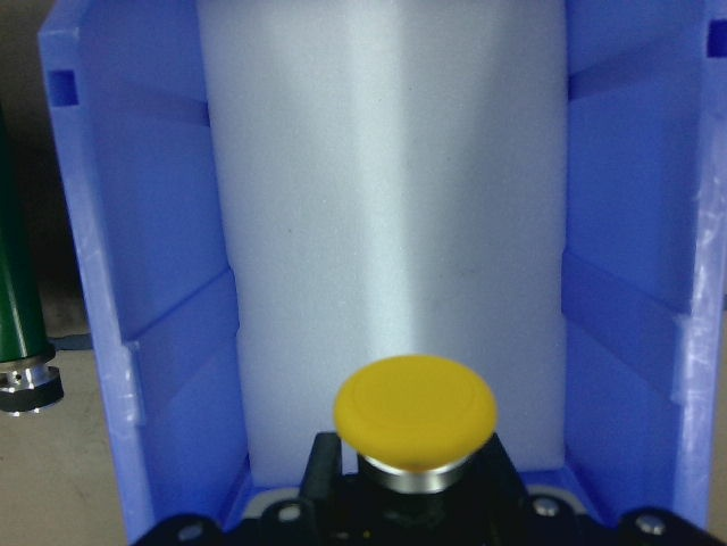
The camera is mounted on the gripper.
(1) What distance is the surface at (x=545, y=381) from the camera at? I need it in inches. Just the number.
Solution: 11.0
(2) What distance is the surface at (x=548, y=201) from the camera at? I need it in inches. Just the number.
Solution: 10.3
(3) What distance is the surface at (x=536, y=393) from the camera at? I need it in inches. Just the number.
Solution: 11.1
(4) What distance is the surface at (x=376, y=465) from the camera at? I need it in inches. Just the number.
Solution: 4.8
(5) What distance is the surface at (x=349, y=479) from the camera at? I need it in inches. Just the number.
Solution: 5.2
